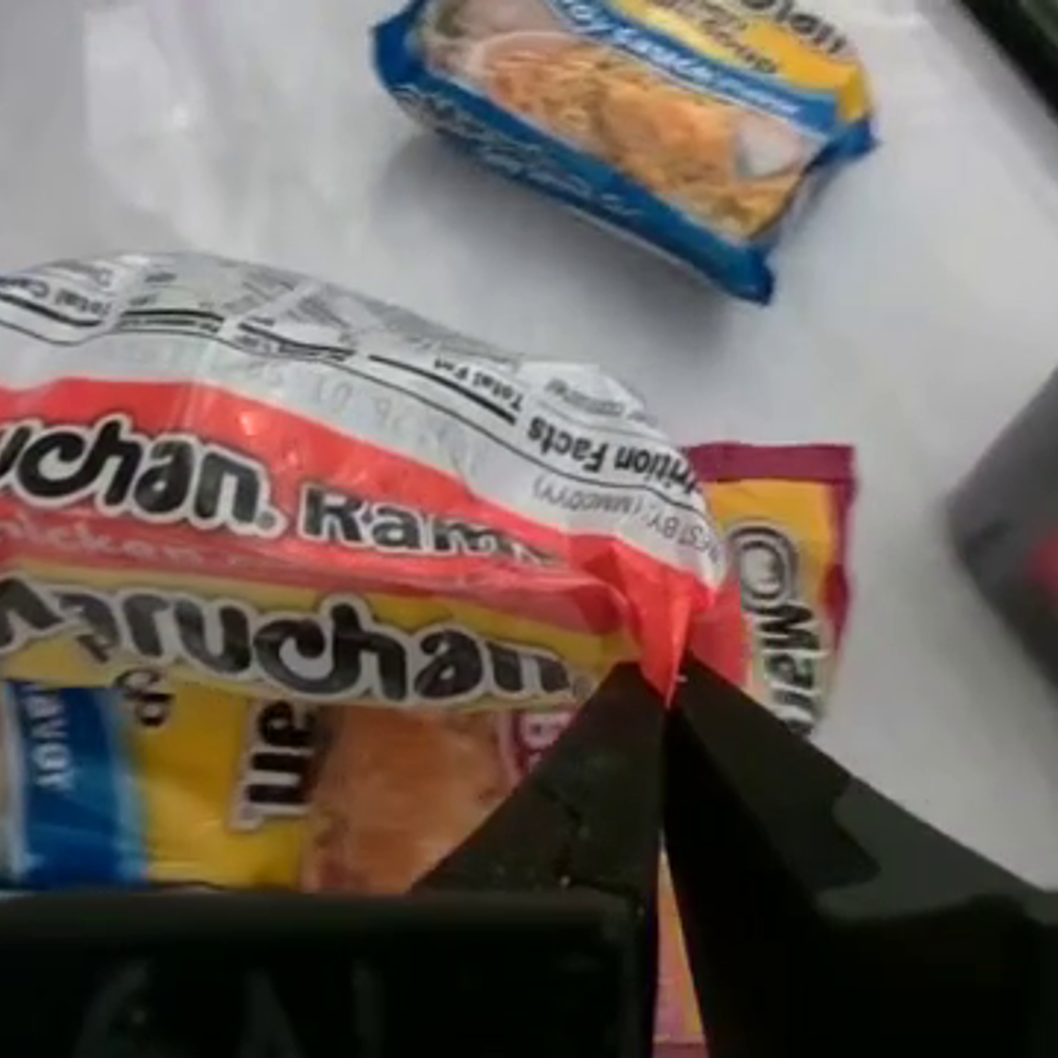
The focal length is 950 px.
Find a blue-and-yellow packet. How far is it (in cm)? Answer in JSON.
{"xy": [674, 113], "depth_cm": 26.4}
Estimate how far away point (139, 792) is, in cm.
16.6
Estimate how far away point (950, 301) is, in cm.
30.1
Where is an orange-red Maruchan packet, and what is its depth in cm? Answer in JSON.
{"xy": [157, 459], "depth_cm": 9.6}
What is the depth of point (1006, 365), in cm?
29.3
